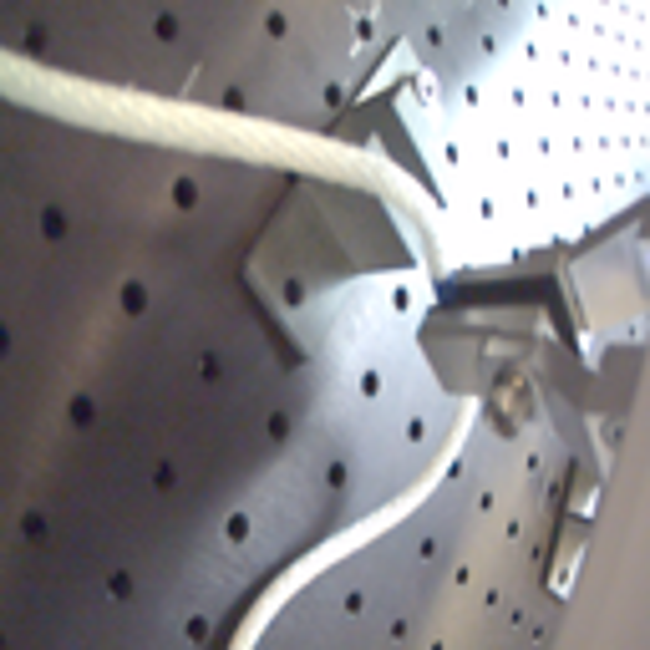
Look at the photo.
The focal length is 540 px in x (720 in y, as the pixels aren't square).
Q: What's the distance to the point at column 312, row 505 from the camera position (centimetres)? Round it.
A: The point at column 312, row 505 sits about 16 centimetres away.
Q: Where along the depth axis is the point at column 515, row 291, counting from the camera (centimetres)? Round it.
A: Its depth is about 12 centimetres.
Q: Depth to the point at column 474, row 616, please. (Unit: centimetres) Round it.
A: Looks like 20 centimetres.
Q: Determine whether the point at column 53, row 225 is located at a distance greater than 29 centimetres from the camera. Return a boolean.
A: false
